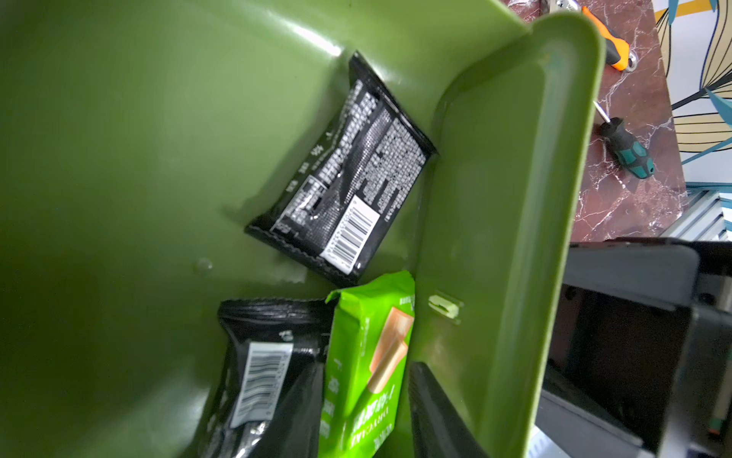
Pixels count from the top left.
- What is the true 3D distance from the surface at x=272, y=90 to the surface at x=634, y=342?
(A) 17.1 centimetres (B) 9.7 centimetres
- A
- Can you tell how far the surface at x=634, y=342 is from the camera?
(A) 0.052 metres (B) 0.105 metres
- B
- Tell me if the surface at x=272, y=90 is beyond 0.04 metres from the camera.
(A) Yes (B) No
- A
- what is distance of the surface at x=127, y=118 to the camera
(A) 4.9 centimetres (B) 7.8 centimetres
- B
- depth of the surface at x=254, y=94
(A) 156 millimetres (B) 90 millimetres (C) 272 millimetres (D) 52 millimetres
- B
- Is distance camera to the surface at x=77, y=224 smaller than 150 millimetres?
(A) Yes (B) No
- A
